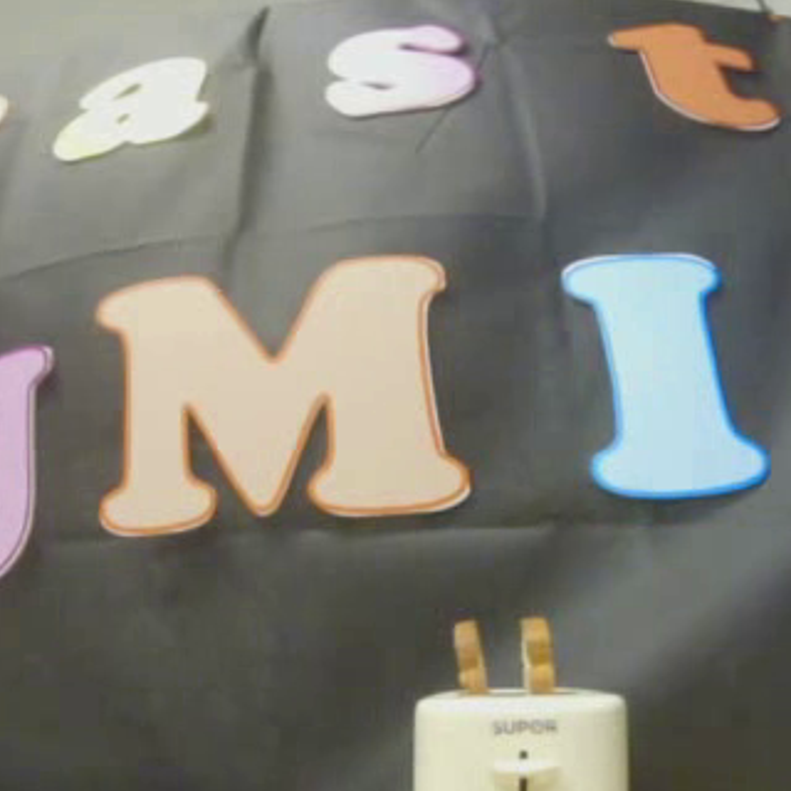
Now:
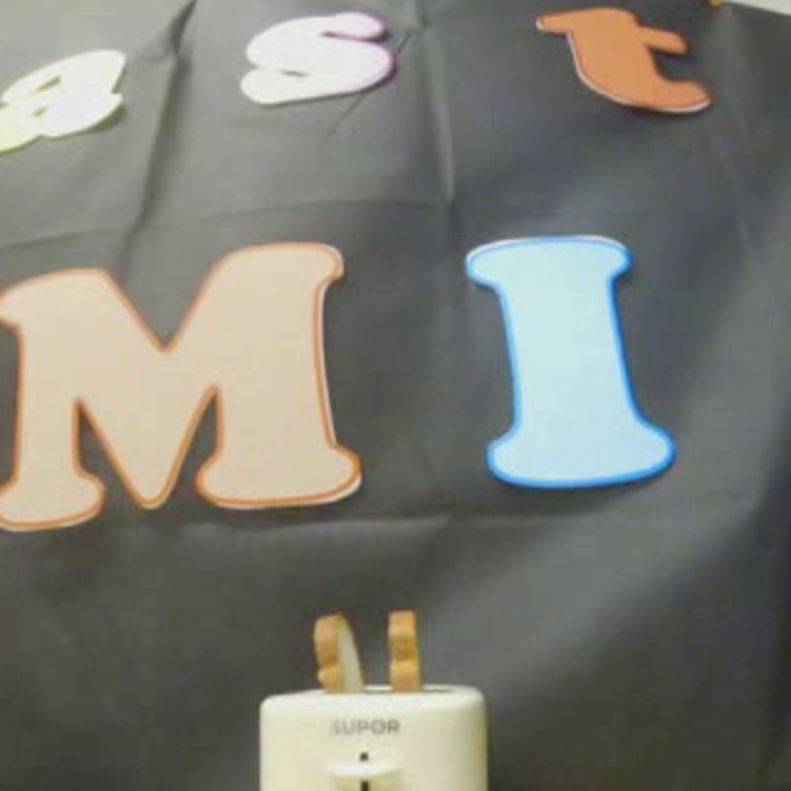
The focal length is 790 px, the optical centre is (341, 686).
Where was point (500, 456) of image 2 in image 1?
[604, 467]
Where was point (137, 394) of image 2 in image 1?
[246, 402]
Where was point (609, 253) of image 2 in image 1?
[699, 271]
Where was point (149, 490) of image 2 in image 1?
[261, 497]
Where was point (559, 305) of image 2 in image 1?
[655, 321]
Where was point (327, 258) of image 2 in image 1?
[429, 271]
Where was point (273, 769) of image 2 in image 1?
[429, 768]
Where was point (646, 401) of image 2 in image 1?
[740, 415]
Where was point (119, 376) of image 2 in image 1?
[228, 384]
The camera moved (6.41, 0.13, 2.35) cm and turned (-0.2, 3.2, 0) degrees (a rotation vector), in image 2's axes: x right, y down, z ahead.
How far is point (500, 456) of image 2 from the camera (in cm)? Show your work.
Match in image 1: (604, 467)
Lens distortion: too large to triangulate
Estimated depth ~ 68.5 cm
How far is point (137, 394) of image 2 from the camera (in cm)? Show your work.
Match in image 1: (246, 402)
Lens distortion: too large to triangulate
Estimated depth ~ 73.2 cm
